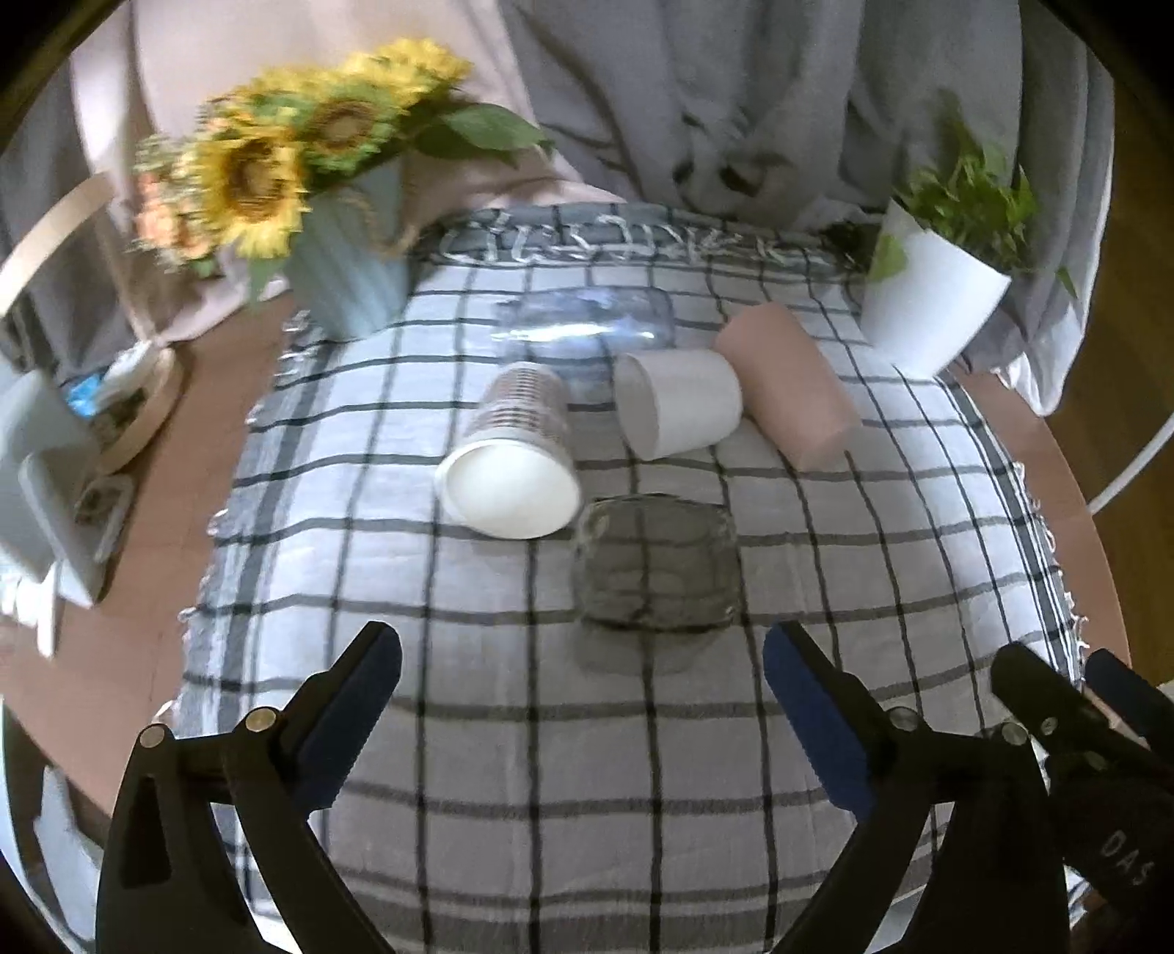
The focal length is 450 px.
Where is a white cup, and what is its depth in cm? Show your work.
Location: (679, 402)
Edges: (673, 350), (684, 451)
Apparent size = √((684 - 673)² + (451 - 350)²) = 102 px
Physical size ≈ 6.1 cm
Distance from the camera = focal length · physical size / apparent size = 450 · 6.1 / 102 = 26.9 cm
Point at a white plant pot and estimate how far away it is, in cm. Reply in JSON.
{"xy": [919, 316], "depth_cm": 30.6}
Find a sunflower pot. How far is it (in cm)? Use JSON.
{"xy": [344, 269], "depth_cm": 29.7}
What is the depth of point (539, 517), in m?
0.246
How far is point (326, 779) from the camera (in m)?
0.063
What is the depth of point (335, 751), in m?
0.069
